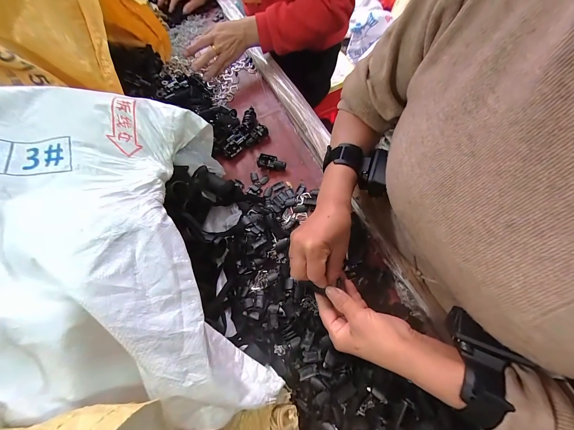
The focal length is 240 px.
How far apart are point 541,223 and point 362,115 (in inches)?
9.26

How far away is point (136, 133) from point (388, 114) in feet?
1.152

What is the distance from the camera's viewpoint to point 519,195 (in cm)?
15.9

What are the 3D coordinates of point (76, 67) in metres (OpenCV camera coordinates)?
(-0.359, -0.252, 0.413)

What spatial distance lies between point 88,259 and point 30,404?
0.126 m

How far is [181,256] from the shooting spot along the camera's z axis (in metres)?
0.249

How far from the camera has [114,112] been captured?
345 mm

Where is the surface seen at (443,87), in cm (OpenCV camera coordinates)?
(12.7, -10.4, 19.7)

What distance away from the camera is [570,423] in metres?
0.183

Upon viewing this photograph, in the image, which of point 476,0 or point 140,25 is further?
point 140,25

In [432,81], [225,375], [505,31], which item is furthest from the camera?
[225,375]

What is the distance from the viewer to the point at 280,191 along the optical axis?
43.9 cm

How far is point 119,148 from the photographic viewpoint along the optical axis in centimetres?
33.4

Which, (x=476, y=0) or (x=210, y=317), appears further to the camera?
(x=210, y=317)

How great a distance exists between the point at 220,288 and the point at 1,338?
0.685 feet

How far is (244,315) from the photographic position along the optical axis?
326 millimetres

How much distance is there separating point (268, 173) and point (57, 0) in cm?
43.2

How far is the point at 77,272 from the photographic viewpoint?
0.696ft

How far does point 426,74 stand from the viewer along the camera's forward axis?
0.697 ft

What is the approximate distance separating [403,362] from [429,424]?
0.107 meters

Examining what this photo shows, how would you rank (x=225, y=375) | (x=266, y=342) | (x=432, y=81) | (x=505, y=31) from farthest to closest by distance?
(x=266, y=342)
(x=225, y=375)
(x=432, y=81)
(x=505, y=31)

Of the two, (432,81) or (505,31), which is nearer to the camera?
(505,31)

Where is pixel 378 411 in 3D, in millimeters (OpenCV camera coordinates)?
(108, 232, 285)
